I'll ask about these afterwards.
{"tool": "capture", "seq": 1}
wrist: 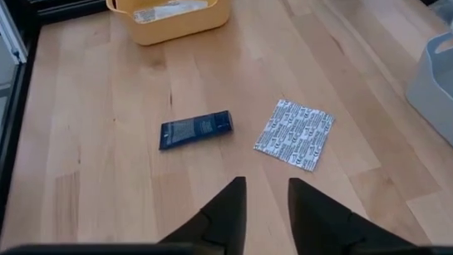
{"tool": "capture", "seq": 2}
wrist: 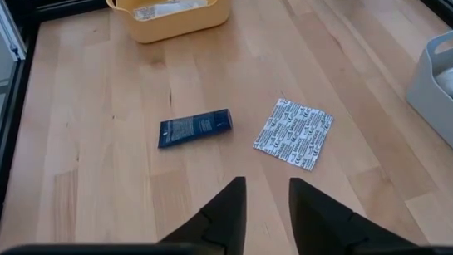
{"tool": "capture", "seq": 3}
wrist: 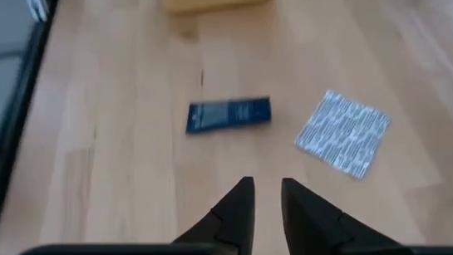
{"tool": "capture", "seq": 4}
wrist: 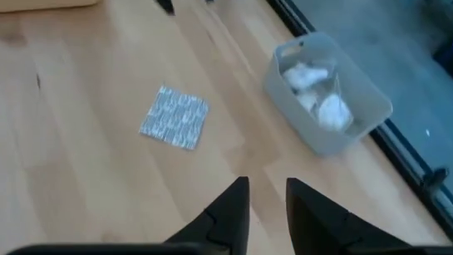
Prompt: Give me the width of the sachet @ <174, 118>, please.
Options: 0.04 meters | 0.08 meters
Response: 0.08 meters

